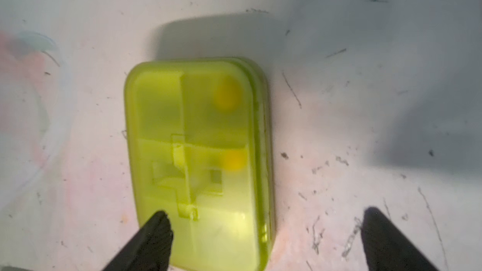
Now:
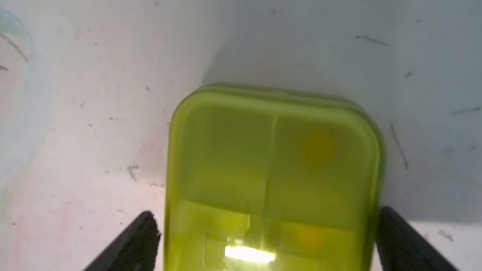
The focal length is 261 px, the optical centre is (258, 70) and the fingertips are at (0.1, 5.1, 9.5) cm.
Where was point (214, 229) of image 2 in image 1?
[158, 162]
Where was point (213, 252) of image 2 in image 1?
[158, 176]
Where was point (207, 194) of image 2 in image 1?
[151, 134]
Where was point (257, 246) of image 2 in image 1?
[184, 168]
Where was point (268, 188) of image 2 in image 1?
[185, 127]
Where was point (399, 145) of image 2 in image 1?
[292, 90]
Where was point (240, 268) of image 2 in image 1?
[174, 185]
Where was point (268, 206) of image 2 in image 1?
[187, 139]
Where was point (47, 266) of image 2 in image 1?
[86, 209]
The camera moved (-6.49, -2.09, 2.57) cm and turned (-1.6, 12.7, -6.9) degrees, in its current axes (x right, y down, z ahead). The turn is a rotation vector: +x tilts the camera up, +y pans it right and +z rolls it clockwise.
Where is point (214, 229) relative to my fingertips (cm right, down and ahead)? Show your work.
Same point in image 1: (158, 162)
Lens distortion: small
Corrected for the turn = (158, 162) rotated by (1.6, -12.7, 6.9) degrees = (74, 147)
Disparity in x = 74 - 214 = -140 px
Pixels from centre = 74 - 258 = -184 px
Depth = (focal length * move right - pixels from centre * move ahead) / disparity = (261 * (-6.49) - (-184) * 2.57) / (-140) = (-1693.89 - (-472.88)) / (-140) = -1221.01 / (-140) = 8.7 cm
Right of the camera: about -1.5 cm
Down from the camera: about 5.0 cm
From the fingertips = (right, down, depth) - fingertips = (-1.5, 5.0, 8.7) - (0.1, 5.1, 9.5) = (-1.6, -0.1, -0.8) cm
Between the fingers? yes
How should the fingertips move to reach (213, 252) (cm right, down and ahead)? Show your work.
Same point in image 1: (158, 176)
Lens distortion: small
Corrected for the turn = (158, 176) rotated by (1.6, -12.7, 6.9) degrees = (72, 163)
Disparity in x = 72 - 213 = -141 px
Pixels from centre = 72 - 258 = -186 px
Depth = (focal length * move right - pixels from centre * move ahead) / disparity = (261 * (-6.49) - (-186) * 2.57) / (-141) = (-1693.89 - (-478.02)) / (-141) = -1215.87 / (-141) = 8.6 cm
Right of the camera: about -1.5 cm
Down from the camera: about 5.6 cm
From the fingertips = (right, down, depth) - fingertips = (-1.5, 5.6, 8.6) - (0.1, 5.1, 9.5) = (-1.6, 0.5, -0.9) cm
Between the fingers? yes
